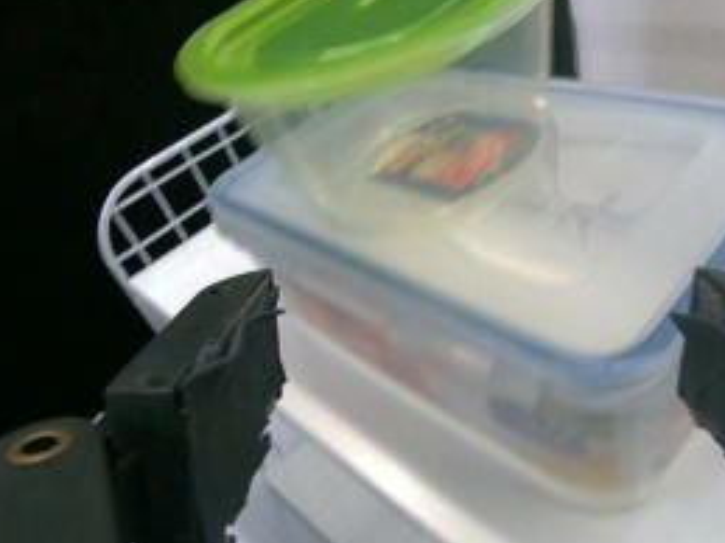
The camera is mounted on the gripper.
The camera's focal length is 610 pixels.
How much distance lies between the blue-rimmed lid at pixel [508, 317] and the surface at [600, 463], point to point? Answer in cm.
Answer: 5.1 cm
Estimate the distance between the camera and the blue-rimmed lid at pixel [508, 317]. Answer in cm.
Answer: 14.3 cm
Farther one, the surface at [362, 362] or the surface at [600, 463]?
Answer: the surface at [362, 362]
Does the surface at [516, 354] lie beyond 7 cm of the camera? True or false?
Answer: true
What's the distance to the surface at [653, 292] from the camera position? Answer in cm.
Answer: 13.7 cm
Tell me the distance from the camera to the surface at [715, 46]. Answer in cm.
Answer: 142.4 cm
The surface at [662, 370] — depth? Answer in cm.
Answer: 12.7 cm
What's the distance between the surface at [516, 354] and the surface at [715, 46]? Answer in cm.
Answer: 164.5 cm
